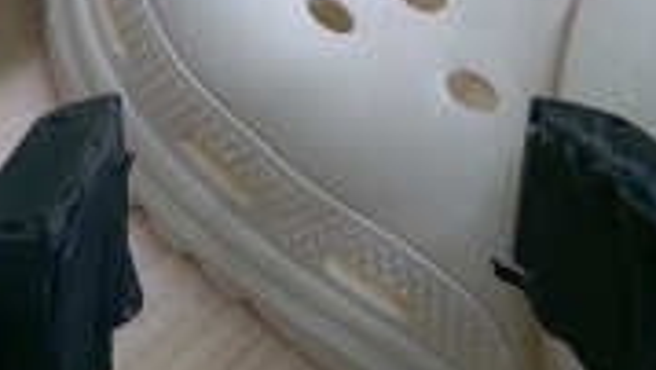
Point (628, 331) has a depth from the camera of 8.4 centimeters.
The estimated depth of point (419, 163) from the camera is 13.5 centimeters.
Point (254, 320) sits 18.2 centimeters from the camera.
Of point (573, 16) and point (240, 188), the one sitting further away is point (240, 188).
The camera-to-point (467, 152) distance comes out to 13.3 centimeters.
